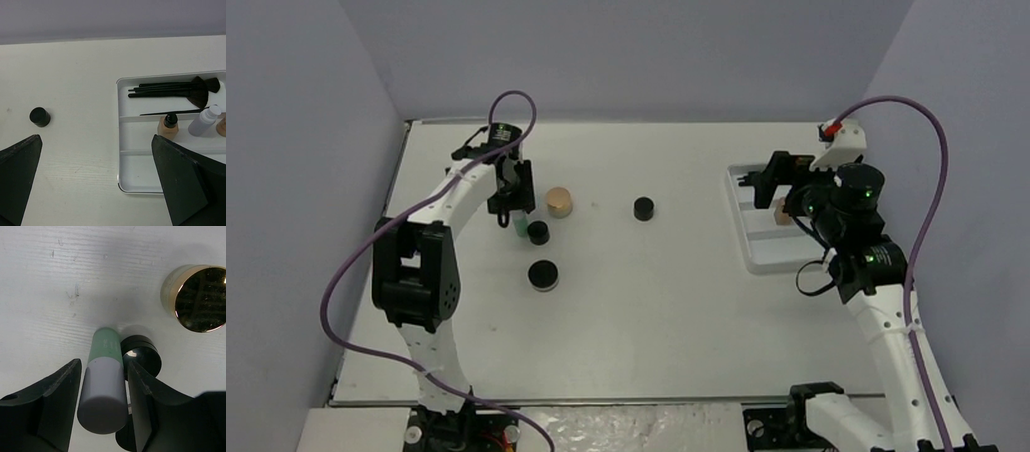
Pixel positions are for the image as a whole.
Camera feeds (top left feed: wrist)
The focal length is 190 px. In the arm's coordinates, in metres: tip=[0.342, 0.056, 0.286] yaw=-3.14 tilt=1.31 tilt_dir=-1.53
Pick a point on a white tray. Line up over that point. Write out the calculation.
White tray: pixel (135, 183)
Where the gripper would land: (117, 177)
Offset right in the picture ≈ 0.033 m
Offset up in the picture ≈ -0.011 m
Picture right, in the arm's axes = (cos(yaw), sin(yaw)) = (cos(-3.14), sin(-3.14)) = (-1.000, -0.002)
Picture up, in the arm's axes = (-sin(yaw), cos(yaw)) = (0.002, -1.000)
Move = offset right × picture right + offset up × picture up = 0.033 × (-1.000, -0.002) + (-0.011) × (0.002, -1.000) = (-0.033, 0.011) m
Target = tip + move = (0.342, 0.056) + (-0.033, 0.011) = (0.309, 0.067) m
Length of the move = √((-0.033)² + 0.011²) = 0.035 m
Lined up to begin with (within 0.02 m)? 0.035 ≥ 0.02, so no
